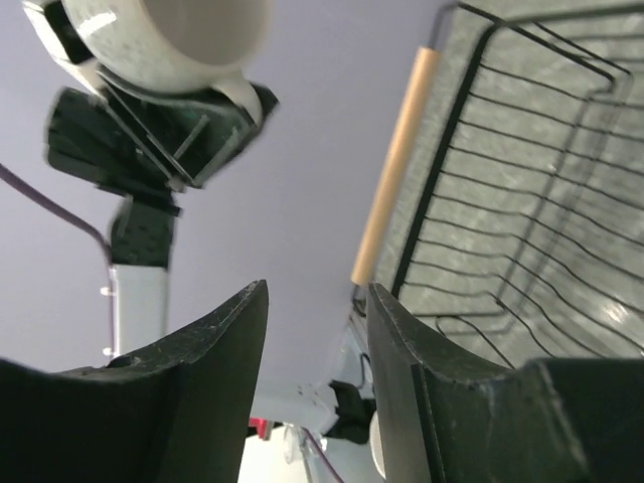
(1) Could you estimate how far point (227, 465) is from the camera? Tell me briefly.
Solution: Depth: 9.5 cm.
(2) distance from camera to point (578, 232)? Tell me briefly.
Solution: About 40.9 cm.
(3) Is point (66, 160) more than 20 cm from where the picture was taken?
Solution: yes
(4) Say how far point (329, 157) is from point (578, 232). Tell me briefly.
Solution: roughly 47.6 cm
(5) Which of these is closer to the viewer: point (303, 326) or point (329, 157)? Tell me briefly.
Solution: Looks like point (329, 157).
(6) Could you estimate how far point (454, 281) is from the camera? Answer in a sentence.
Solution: Point (454, 281) sits about 60.1 cm away.
